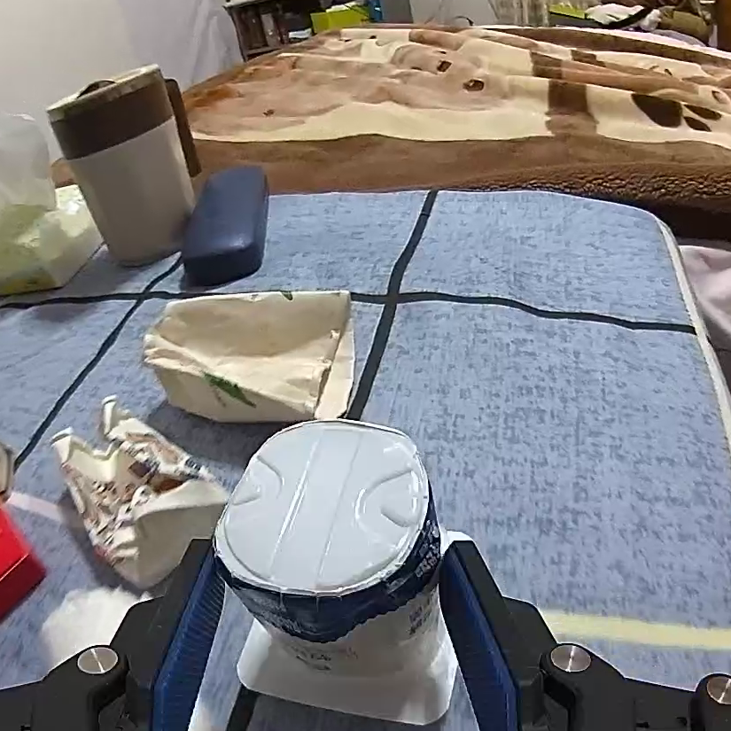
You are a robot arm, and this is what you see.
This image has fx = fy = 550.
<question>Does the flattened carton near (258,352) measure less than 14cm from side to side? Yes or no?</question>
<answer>Yes</answer>
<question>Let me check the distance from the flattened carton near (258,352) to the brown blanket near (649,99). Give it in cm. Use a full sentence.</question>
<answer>The 3D distance between the flattened carton near (258,352) and the brown blanket near (649,99) comes to 76.7cm.</answer>
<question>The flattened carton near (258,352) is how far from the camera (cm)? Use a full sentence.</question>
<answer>The camera sees the flattened carton near (258,352) at a depth of 25.9cm.</answer>
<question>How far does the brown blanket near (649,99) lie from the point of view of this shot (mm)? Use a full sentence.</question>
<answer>The camera sees the brown blanket near (649,99) at a depth of 605mm.</answer>
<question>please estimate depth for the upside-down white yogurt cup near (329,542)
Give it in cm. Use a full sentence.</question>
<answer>The upside-down white yogurt cup near (329,542) appears at a camera distance of 10.1cm.</answer>
